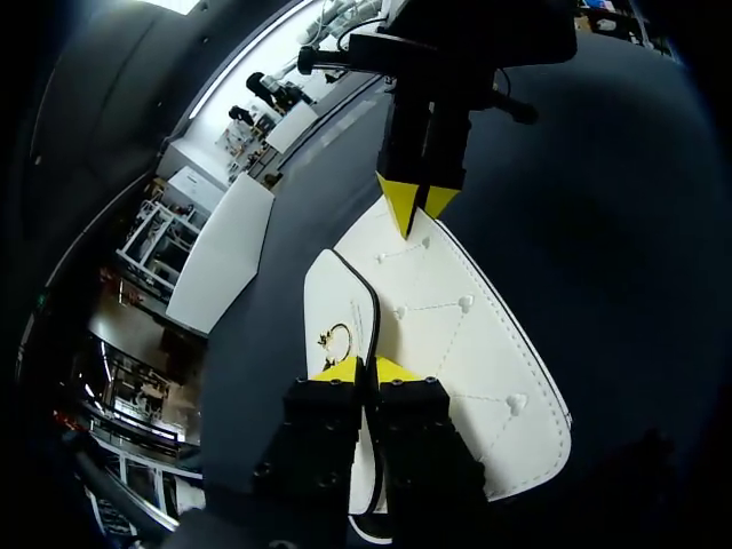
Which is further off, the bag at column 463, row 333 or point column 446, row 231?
Point column 446, row 231 lies farther out.
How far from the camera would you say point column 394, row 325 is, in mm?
Close to 129 millimeters.
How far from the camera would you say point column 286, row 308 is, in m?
It's 0.332 meters away.
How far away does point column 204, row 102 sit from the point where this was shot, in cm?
Somewhere near 305.0 centimeters.
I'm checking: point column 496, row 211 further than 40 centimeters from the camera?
no
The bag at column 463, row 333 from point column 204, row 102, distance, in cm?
Just about 551.8 centimeters.
